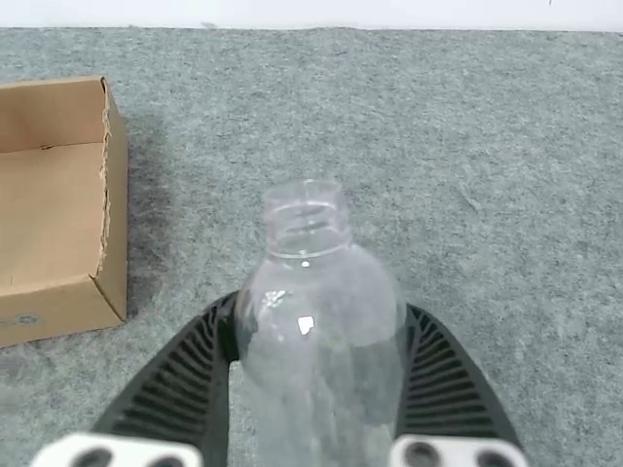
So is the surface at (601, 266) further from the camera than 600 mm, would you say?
nope

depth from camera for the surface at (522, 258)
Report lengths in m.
approximately 0.279 m

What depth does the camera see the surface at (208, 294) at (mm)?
approximately 256 mm

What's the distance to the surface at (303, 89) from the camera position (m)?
approximately 0.373 m

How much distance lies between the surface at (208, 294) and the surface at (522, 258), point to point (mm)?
approximately 195 mm

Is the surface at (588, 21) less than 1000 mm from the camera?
yep

